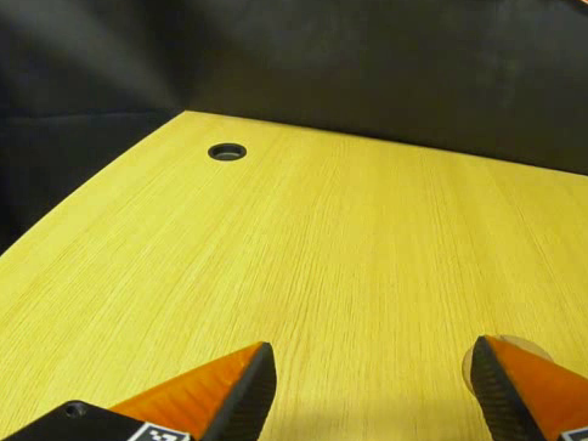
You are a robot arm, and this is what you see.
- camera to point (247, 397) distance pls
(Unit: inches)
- 4.6 inches.
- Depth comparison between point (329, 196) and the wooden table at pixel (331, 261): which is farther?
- Point (329, 196).
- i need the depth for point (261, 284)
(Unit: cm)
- 33.4 centimetres.
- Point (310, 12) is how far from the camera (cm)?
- 48.8 centimetres.
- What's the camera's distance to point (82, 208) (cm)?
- 40.2 centimetres.
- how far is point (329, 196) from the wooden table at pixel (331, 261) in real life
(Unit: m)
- 0.124 metres.
